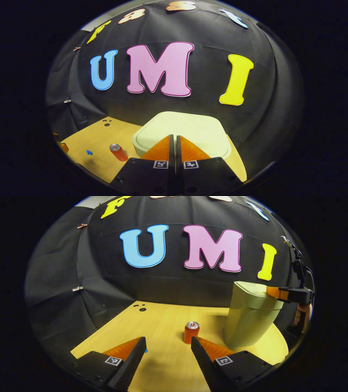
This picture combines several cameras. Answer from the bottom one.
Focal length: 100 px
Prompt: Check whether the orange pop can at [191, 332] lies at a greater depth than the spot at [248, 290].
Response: yes

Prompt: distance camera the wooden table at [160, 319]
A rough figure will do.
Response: 57 cm

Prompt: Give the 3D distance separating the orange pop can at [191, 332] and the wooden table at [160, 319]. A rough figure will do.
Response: 27 cm

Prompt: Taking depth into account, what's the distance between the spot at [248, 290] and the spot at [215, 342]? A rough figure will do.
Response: 31 cm

